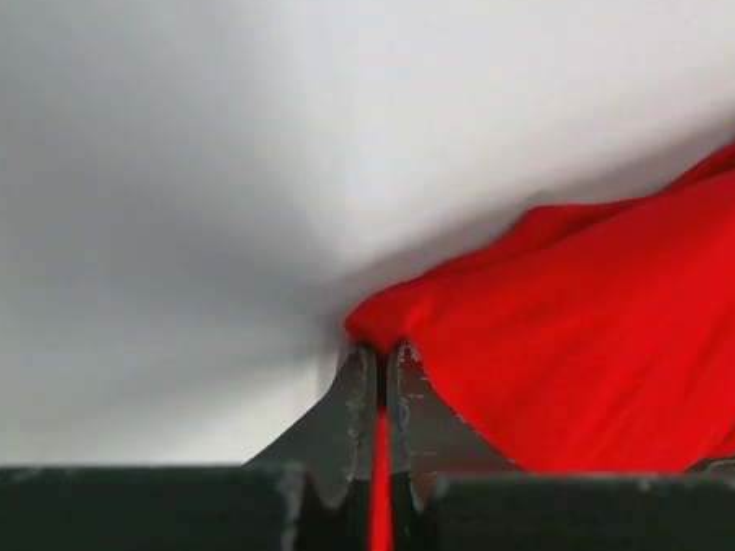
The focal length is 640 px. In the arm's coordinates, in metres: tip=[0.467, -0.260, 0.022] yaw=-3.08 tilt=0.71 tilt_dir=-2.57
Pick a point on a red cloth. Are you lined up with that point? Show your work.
Red cloth: at (629, 333)
Spot straight below the gripper: (362, 339)
Error right in the image ≈ 0.081 m
Error up in the image ≈ -0.022 m
Image right, in the arm's axes = (cos(yaw), sin(yaw)) = (cos(-3.08), sin(-3.08)) = (-0.998, -0.062)
Image up, in the arm's axes = (-sin(yaw), cos(yaw)) = (0.062, -0.998)
Move = error right × image right + error up × image up = 0.081 × (-0.998, -0.062) + (-0.022) × (0.062, -0.998) = (-0.082, 0.017) m
New position = tip + move = (0.467, -0.260) + (-0.082, 0.017) = (0.385, -0.243) m
Distance to move = √((-0.082)² + 0.017²) = 0.084 m
Lined up (within 0.02 m)? 0.084 ≥ 0.02, so no
